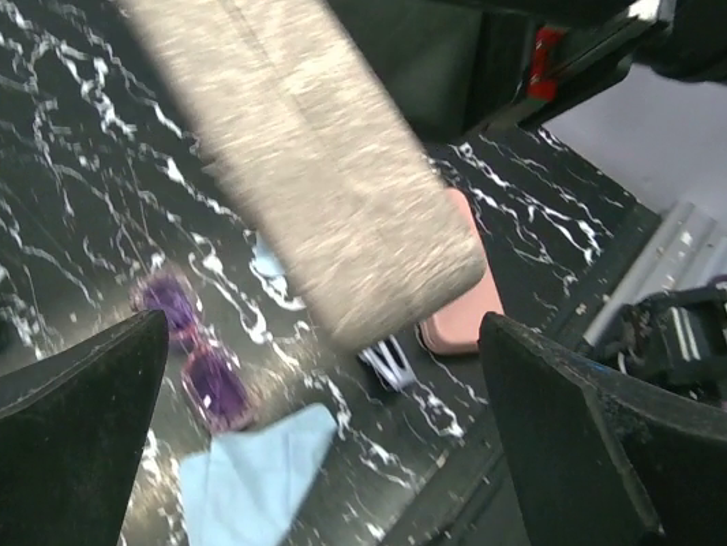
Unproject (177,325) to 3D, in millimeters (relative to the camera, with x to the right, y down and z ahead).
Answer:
(-154, 44, 437)

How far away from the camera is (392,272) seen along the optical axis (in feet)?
0.301

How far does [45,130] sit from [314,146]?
0.514 metres

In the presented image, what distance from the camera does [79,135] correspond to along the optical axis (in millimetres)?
502

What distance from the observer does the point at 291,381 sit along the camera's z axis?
438 mm

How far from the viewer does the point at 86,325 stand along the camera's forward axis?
1.369 ft

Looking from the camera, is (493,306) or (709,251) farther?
(709,251)

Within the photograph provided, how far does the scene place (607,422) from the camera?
0.087 m

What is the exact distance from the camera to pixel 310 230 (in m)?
0.091

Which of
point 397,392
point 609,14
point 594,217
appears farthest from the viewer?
point 594,217

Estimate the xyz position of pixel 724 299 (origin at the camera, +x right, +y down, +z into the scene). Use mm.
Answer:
(248, 18, 380)

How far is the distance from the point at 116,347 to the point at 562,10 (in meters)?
0.113

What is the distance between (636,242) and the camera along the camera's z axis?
613 millimetres

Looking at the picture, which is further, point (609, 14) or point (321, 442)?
point (321, 442)

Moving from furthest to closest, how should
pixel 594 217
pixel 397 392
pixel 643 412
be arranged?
pixel 594 217 > pixel 397 392 > pixel 643 412

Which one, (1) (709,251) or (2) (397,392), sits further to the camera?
(1) (709,251)

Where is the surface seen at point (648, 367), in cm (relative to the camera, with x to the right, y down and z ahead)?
(20.4, 6.8, 39.6)

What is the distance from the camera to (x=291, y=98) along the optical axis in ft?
0.313

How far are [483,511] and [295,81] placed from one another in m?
0.415

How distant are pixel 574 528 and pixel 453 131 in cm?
12.8

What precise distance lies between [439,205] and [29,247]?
0.453 meters

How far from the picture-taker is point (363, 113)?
3.83 inches

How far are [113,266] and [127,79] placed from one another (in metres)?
0.228
